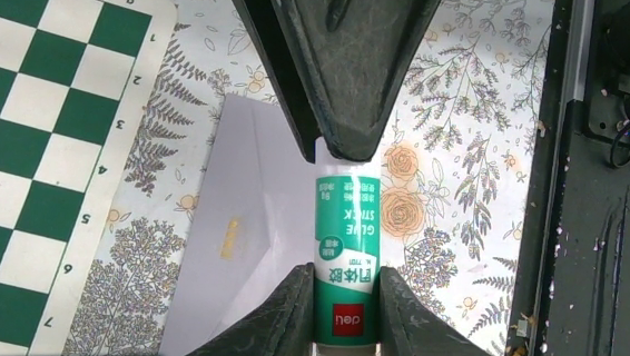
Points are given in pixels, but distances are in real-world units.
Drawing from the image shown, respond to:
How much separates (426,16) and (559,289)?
13.14 inches

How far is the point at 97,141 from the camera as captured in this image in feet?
1.208

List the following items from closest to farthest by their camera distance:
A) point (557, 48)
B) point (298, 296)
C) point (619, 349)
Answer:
point (298, 296), point (619, 349), point (557, 48)

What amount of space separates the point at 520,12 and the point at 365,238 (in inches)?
15.56

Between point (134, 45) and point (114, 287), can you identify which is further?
point (134, 45)

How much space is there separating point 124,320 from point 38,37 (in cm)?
22.2

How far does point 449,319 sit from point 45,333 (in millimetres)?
293

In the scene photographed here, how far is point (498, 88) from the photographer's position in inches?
16.49

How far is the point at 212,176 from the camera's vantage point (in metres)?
0.370

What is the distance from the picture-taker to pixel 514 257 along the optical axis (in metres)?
0.383

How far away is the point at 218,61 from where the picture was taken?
0.395 metres

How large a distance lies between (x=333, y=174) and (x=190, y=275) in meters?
0.250

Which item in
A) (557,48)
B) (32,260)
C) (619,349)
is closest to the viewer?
(32,260)

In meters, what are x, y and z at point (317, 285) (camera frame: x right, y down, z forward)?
(0.001, 0.030, 0.133)

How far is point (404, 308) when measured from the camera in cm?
10.2

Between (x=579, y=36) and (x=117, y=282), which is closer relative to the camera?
(x=117, y=282)

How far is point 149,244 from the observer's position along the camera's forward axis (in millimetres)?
355

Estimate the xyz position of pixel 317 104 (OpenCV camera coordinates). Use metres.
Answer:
(0.001, -0.019, 0.128)

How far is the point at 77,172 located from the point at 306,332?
30.2cm

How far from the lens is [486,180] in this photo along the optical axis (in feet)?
1.302

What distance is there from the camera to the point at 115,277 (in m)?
0.347

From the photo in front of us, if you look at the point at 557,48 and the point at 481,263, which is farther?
the point at 557,48

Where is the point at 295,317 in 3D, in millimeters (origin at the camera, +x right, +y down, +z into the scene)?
(-4, 30, 100)
